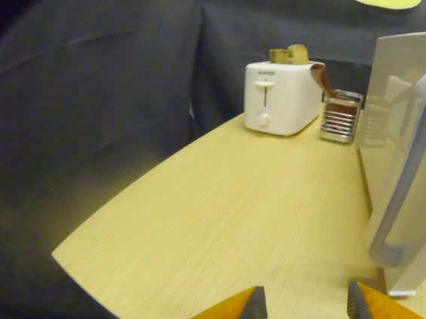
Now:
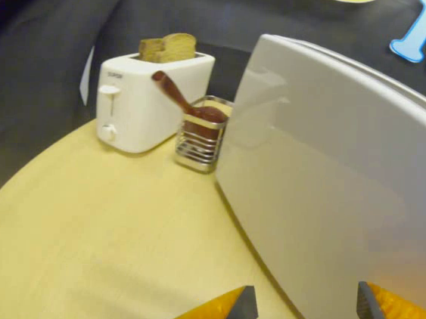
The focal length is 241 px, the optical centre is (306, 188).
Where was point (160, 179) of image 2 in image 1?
[317, 148]
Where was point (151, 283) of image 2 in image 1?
[341, 208]
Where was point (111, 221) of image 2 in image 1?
[290, 173]
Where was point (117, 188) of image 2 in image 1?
[284, 155]
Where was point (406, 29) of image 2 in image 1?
out of view
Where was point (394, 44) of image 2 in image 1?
out of view
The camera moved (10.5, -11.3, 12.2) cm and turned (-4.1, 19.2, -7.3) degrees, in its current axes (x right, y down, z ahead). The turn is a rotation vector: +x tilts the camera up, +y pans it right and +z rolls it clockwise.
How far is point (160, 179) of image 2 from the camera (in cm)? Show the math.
Match in image 1: (317, 148)
Lens distortion: too large to triangulate
Depth ≈ 32.2 cm
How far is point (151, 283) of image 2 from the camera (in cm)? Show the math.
Match in image 1: (341, 208)
Lens distortion: too large to triangulate
Depth ≈ 20.6 cm
